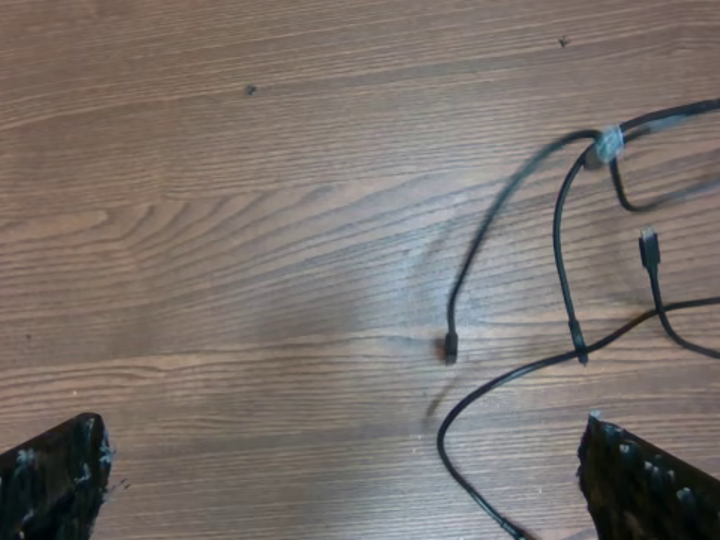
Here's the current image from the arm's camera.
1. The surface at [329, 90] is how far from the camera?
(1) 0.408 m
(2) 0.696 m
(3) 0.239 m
1
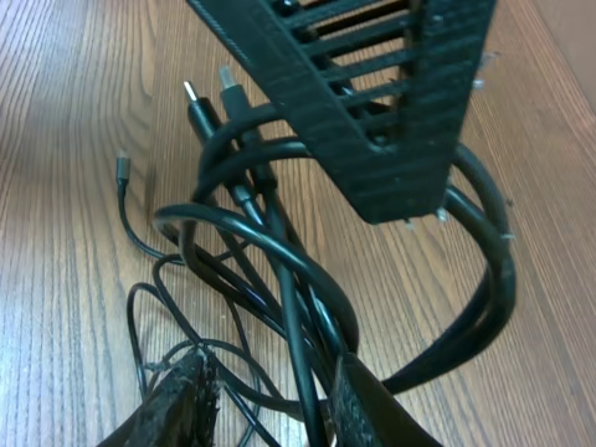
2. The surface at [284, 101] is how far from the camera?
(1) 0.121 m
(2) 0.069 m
2
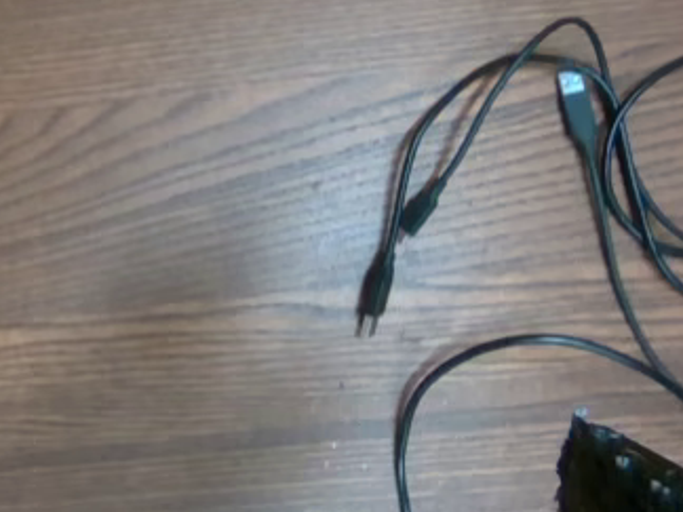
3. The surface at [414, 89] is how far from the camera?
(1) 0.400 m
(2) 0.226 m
1
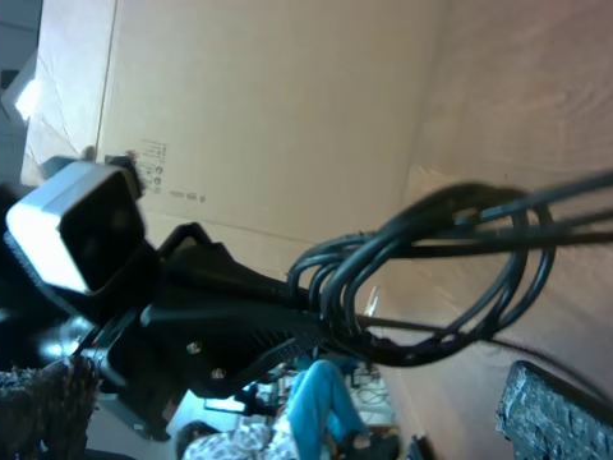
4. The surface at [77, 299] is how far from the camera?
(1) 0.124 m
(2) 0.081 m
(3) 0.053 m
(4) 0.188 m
4
